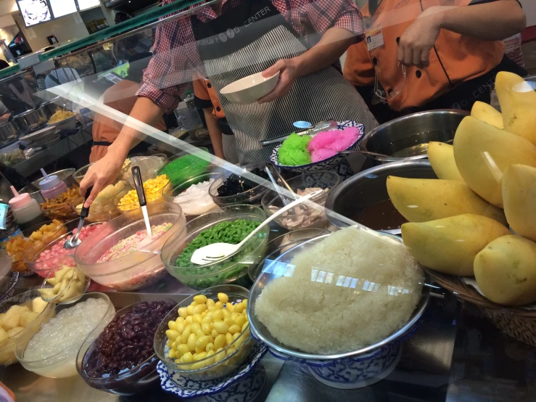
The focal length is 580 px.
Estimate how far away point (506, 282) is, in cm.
64.2
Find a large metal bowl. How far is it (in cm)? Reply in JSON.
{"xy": [312, 357], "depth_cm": 76.3}
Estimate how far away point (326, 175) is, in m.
1.150
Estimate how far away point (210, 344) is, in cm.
92.4
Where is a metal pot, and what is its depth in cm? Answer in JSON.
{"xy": [373, 195], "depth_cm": 99.4}
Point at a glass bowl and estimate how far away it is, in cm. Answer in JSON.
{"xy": [135, 260], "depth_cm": 125.8}
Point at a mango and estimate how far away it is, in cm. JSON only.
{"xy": [437, 199], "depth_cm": 73.7}
